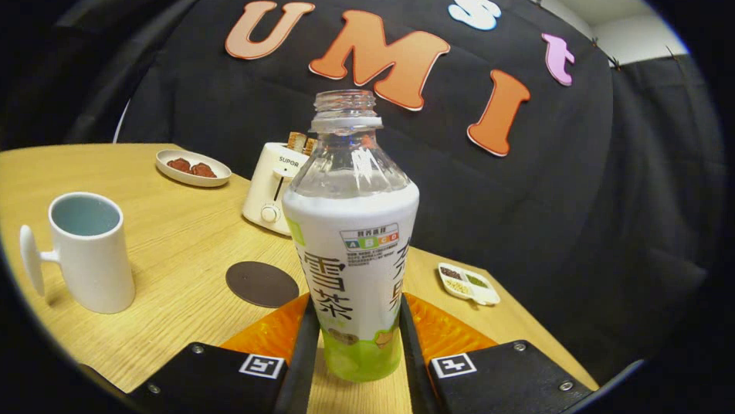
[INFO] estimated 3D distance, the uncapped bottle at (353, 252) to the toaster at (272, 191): 29 centimetres
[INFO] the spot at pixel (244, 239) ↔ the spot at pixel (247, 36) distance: 71 centimetres
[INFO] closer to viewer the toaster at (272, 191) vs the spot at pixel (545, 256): the toaster at (272, 191)
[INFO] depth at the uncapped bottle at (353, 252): 9 centimetres
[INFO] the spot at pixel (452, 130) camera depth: 60 centimetres
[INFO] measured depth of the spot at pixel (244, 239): 31 centimetres
